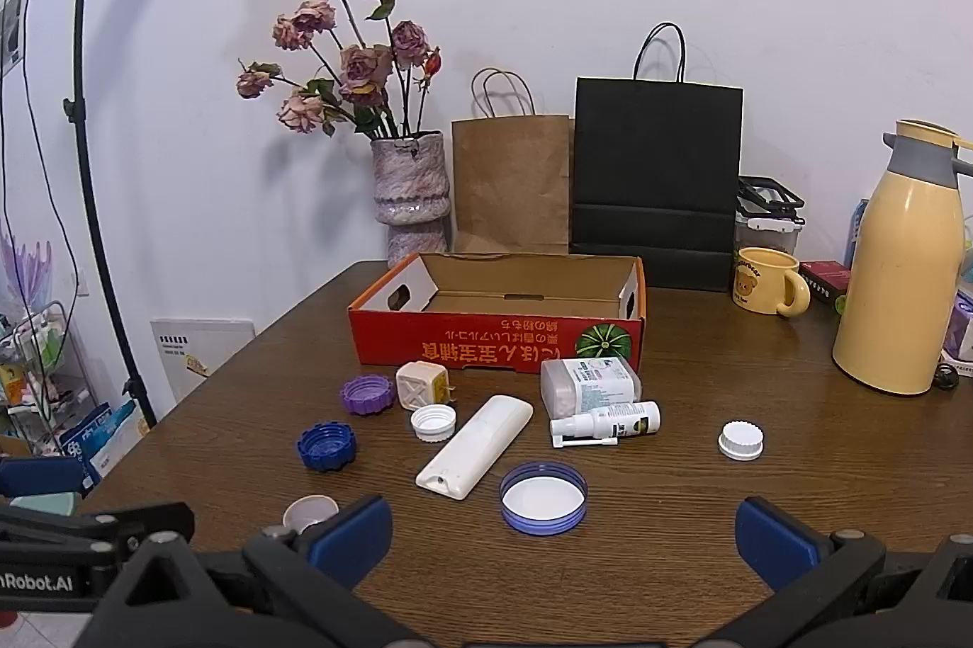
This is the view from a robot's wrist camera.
Could you tell me the width of the blue-rimmed lid at <542, 495> (centimetres)?
6.6
Which lies at the greater depth: the black bag at <656, 146> or the white bottle at <640, 418>?
black bag
Which lies at the greater depth: the blue lid at <325, 447> or the brown bag at <511, 163>?
brown bag
